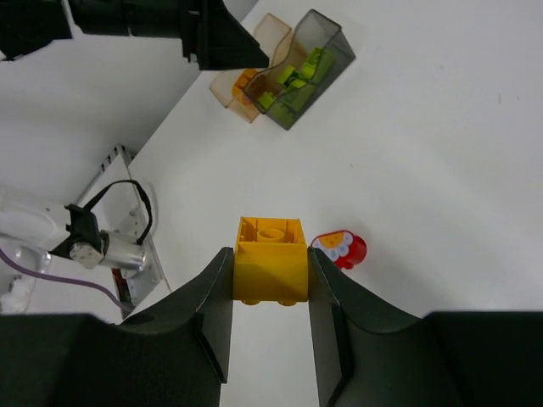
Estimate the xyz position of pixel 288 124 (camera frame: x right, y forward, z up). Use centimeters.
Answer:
(1.8, 52.9, 13.2)

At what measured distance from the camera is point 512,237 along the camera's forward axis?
326 millimetres

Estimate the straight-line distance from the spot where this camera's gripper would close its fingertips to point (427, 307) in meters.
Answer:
0.272

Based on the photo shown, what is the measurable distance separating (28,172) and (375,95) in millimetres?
832

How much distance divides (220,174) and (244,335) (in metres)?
0.280

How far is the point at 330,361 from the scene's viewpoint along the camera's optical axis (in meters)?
0.088

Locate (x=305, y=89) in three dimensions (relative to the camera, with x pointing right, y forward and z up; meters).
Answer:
(0.041, 0.501, 0.178)

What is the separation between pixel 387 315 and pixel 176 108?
2.519ft

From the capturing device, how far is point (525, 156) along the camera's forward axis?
339 millimetres

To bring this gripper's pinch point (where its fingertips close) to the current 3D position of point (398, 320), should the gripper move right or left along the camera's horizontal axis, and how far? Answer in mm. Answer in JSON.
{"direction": "right", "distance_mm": 29}

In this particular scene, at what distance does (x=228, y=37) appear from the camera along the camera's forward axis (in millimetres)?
367

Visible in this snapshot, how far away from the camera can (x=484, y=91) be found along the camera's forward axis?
380 millimetres

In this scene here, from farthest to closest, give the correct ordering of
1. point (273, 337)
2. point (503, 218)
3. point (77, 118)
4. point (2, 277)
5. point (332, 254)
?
point (2, 277)
point (77, 118)
point (273, 337)
point (332, 254)
point (503, 218)

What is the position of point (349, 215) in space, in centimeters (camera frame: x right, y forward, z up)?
(9.4, 43.4, -1.1)

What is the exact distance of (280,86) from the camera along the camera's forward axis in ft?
1.799

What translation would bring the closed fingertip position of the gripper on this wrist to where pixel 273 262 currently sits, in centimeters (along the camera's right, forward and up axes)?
(0.1, -1.0, -0.1)

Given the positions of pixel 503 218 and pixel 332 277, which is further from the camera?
pixel 503 218

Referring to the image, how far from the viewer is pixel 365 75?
483 millimetres

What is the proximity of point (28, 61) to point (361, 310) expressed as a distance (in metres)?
0.839

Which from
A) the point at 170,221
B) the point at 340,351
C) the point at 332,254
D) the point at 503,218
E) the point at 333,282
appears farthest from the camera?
the point at 170,221

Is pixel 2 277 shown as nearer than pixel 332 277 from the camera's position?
No

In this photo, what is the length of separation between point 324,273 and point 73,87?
823mm

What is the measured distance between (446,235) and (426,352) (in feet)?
1.184

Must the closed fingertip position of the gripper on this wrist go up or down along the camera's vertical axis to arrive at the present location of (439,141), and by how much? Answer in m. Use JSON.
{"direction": "up", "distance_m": 0.101}

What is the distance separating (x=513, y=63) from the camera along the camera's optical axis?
1.216ft

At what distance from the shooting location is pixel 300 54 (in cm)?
53.6

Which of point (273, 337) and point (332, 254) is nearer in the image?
point (332, 254)
